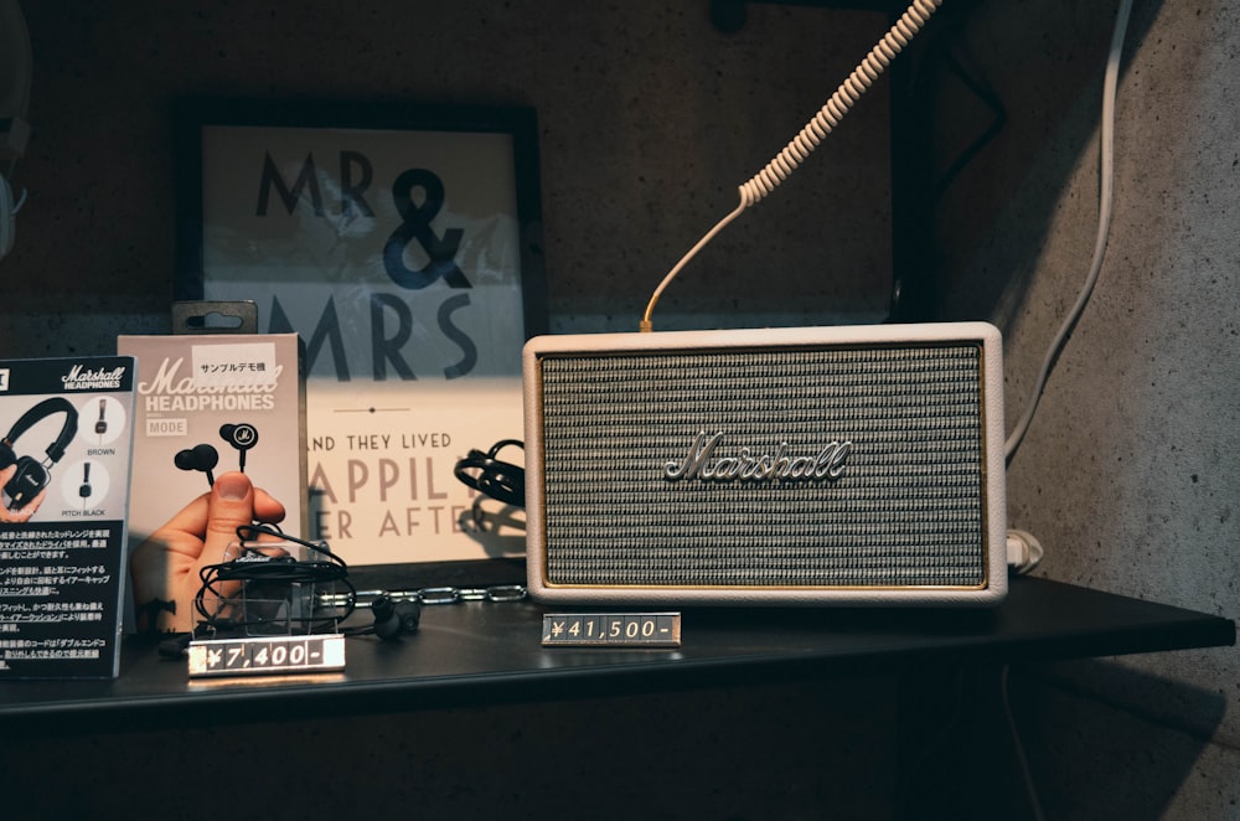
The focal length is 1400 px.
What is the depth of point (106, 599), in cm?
65.4
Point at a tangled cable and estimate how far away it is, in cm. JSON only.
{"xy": [272, 581], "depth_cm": 70.7}
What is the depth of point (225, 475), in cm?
74.9
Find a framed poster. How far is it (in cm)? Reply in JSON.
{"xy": [380, 297], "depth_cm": 88.9}
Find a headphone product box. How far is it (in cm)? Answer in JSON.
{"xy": [206, 445], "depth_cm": 75.9}
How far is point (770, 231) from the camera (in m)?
0.97
